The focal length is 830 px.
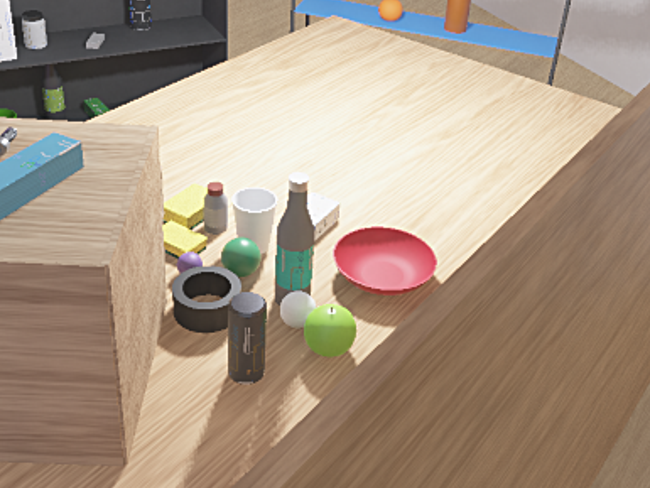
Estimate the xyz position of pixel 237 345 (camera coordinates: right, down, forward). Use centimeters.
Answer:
(-12.2, 14.0, 116.9)

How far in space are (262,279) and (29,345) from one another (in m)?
0.51

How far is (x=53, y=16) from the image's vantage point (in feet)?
8.14

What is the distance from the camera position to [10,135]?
1080 millimetres

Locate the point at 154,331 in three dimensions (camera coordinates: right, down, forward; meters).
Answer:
(-0.251, 0.128, 1.241)

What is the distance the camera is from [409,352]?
0.54 meters

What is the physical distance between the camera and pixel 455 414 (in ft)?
2.27

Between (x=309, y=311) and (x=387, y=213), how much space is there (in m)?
0.37

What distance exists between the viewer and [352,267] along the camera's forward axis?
1440 mm

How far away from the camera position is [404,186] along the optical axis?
167.9 cm

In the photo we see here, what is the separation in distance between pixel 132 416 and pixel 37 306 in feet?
0.79

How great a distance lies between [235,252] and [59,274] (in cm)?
48.5

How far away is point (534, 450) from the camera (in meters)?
1.09

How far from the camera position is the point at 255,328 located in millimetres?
1152
